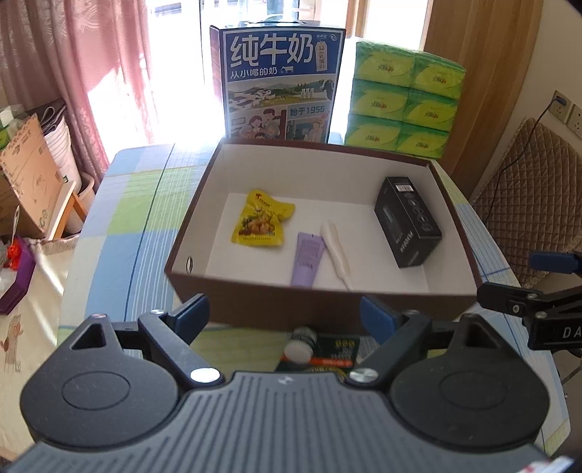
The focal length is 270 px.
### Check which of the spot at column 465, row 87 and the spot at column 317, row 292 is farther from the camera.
the spot at column 465, row 87

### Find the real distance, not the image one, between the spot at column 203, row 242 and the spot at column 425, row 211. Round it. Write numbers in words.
thirty-two centimetres

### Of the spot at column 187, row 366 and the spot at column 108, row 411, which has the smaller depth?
the spot at column 108, row 411

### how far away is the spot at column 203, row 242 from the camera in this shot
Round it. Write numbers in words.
thirty-six centimetres

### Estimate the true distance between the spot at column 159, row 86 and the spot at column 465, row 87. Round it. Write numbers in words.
one hundred thirty-five centimetres

